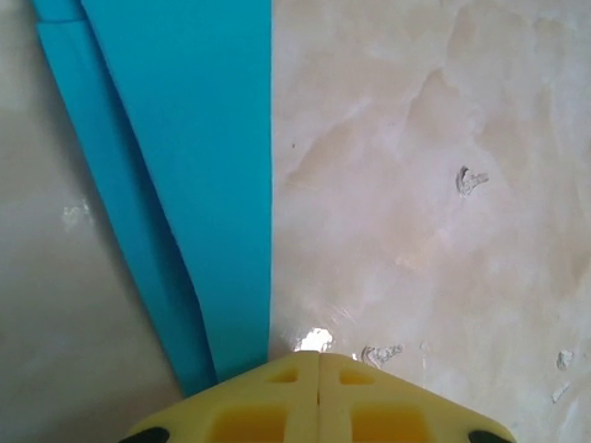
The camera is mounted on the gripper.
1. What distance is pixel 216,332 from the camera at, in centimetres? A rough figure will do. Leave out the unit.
8
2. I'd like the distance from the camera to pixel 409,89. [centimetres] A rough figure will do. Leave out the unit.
12
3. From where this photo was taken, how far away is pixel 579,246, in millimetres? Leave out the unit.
160
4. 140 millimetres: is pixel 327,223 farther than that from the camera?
No.
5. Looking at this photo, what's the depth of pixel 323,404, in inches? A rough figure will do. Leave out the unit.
3
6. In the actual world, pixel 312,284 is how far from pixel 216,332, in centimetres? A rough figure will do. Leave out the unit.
2
